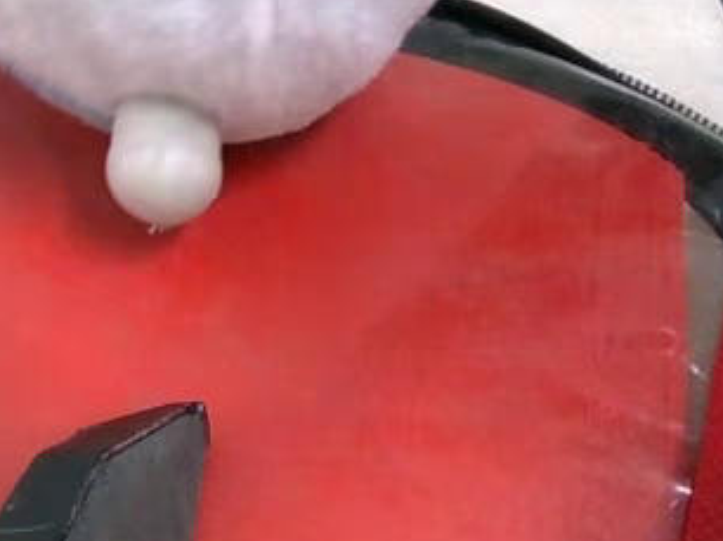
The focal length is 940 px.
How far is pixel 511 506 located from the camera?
0.347ft

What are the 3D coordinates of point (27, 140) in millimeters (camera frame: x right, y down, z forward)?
(-44, -17, 127)

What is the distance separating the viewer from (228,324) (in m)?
0.119

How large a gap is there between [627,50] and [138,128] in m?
0.107

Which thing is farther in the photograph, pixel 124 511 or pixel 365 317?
pixel 365 317

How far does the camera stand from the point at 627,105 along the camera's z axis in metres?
0.130

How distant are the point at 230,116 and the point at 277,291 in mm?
23

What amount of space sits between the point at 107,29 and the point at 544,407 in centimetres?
6.8

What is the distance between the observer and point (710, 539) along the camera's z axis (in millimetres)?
100

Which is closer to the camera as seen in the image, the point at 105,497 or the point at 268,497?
the point at 105,497

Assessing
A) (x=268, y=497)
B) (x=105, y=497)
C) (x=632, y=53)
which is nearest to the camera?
(x=105, y=497)

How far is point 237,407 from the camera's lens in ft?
0.369

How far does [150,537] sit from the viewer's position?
3.30 inches

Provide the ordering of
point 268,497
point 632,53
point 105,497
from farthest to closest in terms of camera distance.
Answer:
point 632,53 → point 268,497 → point 105,497

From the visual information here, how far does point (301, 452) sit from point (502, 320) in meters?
0.030

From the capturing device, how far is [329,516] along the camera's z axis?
10.5cm

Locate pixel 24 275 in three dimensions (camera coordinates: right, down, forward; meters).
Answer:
(-0.041, 0.001, 0.118)

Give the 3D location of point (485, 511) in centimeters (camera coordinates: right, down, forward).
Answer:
(1.4, 2.8, 10.5)

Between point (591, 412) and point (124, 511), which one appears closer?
point (124, 511)

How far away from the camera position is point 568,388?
0.114 metres

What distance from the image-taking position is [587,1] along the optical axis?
19.2 centimetres

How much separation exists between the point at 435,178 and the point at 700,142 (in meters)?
0.038
